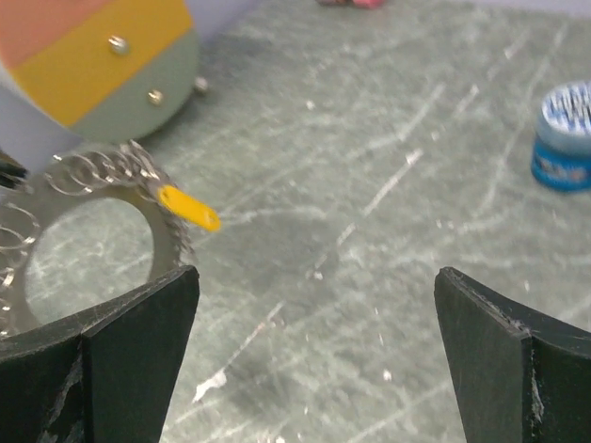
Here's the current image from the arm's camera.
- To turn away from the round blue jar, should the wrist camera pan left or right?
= left
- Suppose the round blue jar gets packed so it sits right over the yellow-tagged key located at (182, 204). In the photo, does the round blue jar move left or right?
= left
